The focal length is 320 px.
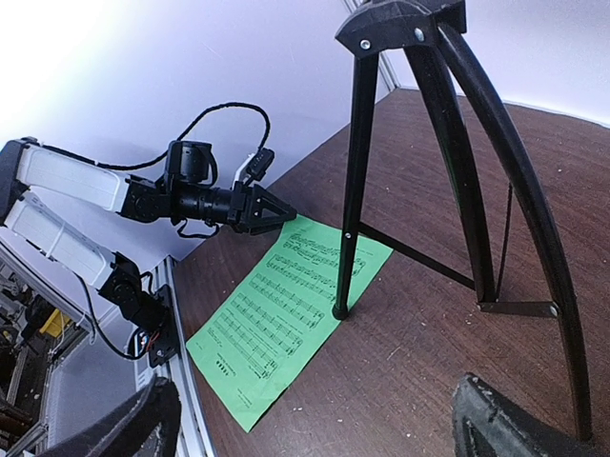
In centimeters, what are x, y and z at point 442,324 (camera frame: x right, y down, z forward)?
(13.6, 10.0, 30.3)

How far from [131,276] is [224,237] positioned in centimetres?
22.4

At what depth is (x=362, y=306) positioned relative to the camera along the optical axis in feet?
1.219

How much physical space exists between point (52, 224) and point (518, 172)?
1.791 feet

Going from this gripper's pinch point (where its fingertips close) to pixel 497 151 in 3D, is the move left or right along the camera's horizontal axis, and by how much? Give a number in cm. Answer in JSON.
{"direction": "right", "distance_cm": 7.8}

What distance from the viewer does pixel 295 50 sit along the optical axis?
665 millimetres

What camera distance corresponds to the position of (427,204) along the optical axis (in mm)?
430

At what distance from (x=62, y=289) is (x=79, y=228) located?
0.588ft

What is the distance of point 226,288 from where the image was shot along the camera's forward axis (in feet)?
1.724

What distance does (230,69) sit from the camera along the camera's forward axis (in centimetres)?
62.2

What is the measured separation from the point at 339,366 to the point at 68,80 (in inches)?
27.47

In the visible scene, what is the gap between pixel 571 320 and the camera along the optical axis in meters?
0.124

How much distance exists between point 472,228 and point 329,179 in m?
0.412

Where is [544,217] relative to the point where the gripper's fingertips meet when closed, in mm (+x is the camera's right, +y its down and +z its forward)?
(103, -58, 26)

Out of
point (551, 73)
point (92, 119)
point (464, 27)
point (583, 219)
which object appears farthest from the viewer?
point (92, 119)

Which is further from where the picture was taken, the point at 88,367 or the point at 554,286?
the point at 88,367

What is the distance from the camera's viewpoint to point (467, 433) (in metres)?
0.078

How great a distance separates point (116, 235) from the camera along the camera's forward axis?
646 millimetres

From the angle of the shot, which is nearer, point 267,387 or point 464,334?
point 464,334

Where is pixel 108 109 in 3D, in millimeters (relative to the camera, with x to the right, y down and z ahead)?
(-411, -237, 542)

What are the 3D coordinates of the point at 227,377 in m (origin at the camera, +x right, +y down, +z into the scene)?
(-0.110, 0.202, 0.391)

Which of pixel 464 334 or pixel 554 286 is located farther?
pixel 464 334

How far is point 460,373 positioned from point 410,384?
0.050 m

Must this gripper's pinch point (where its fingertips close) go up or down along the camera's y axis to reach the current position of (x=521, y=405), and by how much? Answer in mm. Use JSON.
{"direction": "down", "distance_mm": 98}

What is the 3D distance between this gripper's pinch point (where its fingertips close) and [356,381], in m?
0.244

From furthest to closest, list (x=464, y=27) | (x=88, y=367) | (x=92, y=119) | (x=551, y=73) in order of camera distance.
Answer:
(x=88, y=367), (x=92, y=119), (x=551, y=73), (x=464, y=27)

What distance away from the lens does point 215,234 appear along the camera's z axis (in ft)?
2.229
